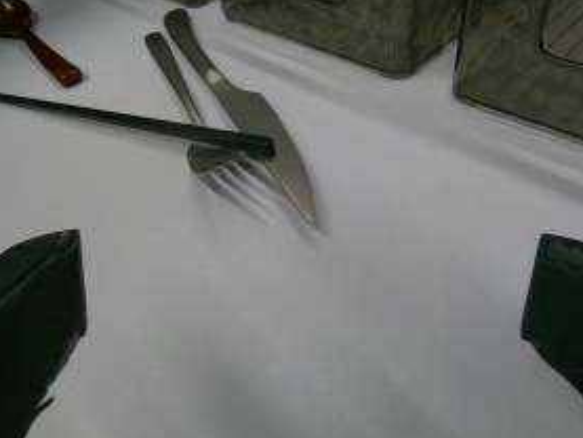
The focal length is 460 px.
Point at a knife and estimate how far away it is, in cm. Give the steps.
Position in the image: (249, 110)
Edge pixels: (233, 122), (264, 100)
Size in the image = √((264 − 233)² + (122 − 100)²) = 38 px
Real size ≈ 2.0 cm
Distance from the camera = focal length × real size ÷ size in the image = 460 × 2.0 ÷ 38 = 24.2 cm
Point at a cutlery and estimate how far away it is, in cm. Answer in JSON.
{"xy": [255, 144], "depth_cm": 19.9}
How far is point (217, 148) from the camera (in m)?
0.21
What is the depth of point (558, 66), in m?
0.17
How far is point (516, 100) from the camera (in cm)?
18.7
